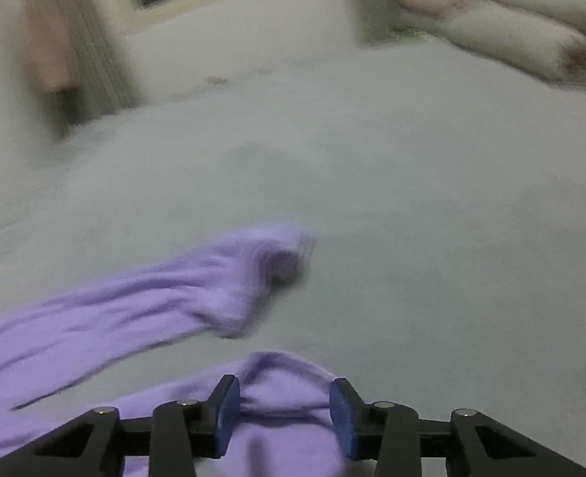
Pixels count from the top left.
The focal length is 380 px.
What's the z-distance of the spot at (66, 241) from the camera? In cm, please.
46.6 cm

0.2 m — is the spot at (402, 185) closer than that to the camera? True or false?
false

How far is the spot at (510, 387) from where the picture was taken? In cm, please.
16.1 cm

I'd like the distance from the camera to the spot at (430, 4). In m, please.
1.574 m

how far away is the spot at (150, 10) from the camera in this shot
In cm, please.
192.5 cm

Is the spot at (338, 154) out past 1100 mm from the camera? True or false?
false

